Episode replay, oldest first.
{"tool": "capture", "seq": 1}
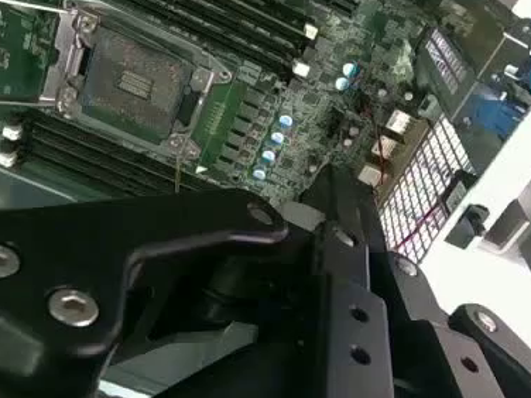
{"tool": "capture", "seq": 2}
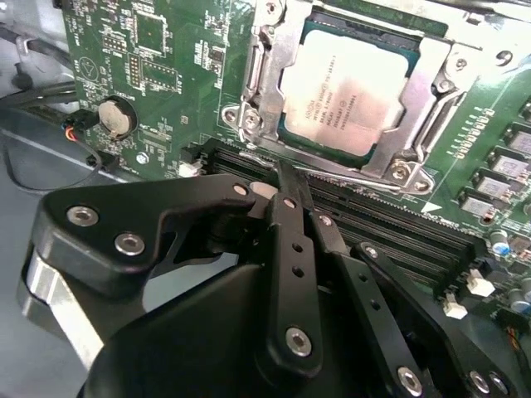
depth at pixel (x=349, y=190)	16.1 centimeters
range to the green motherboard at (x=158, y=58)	15.8 centimeters
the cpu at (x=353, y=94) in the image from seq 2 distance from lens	12.8 centimeters
